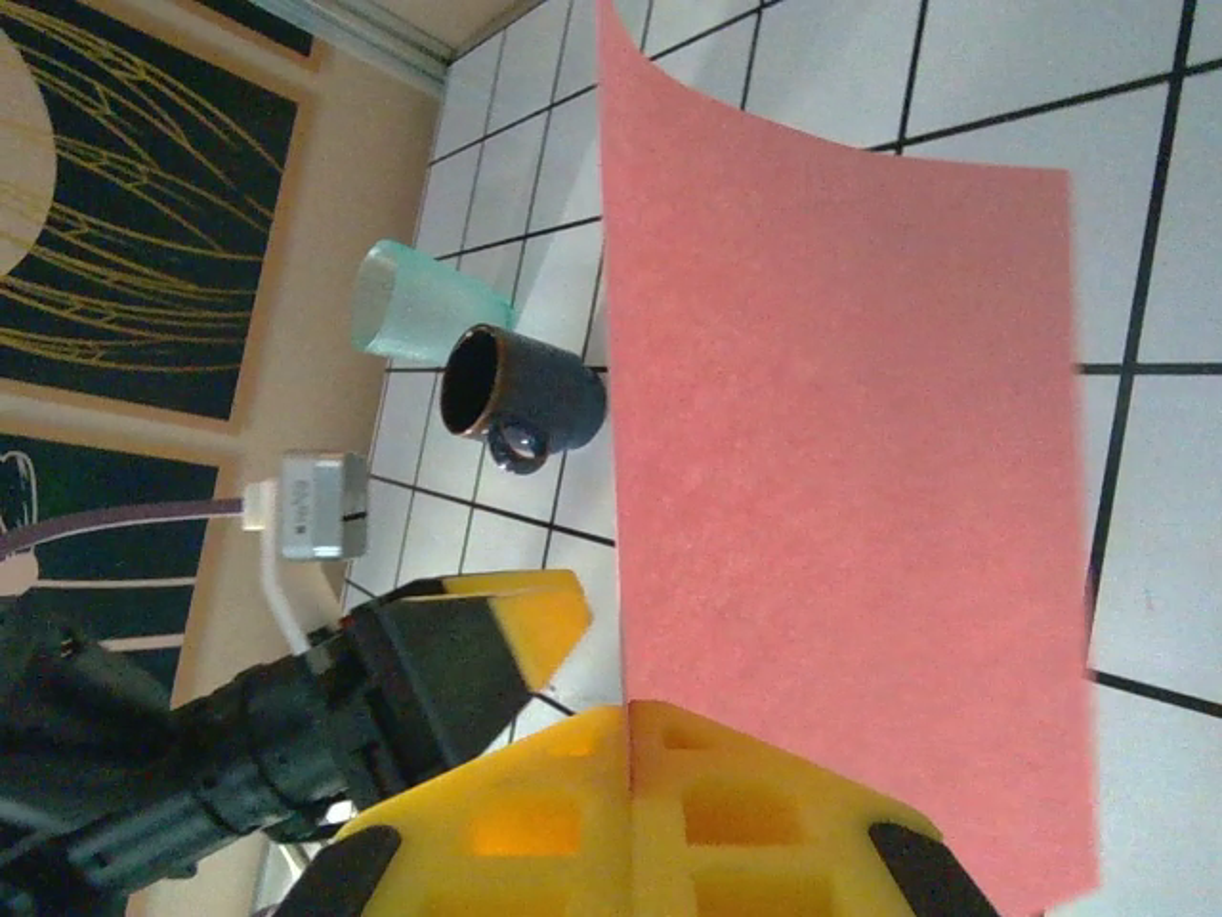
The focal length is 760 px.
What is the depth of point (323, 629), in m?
0.277
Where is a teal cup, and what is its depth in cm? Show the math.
Pixel: (413, 304)
Endpoints: (403, 360), (449, 267)
Size in pixels = √((449 − 403)² + (360 − 267)²) = 104 px
True size ≈ 7.0 cm
Depth = focal length × true size ÷ size in pixels = 760 × 7.0 ÷ 104 = 51.2 cm
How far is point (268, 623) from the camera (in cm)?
73.0
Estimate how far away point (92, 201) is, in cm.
62.0
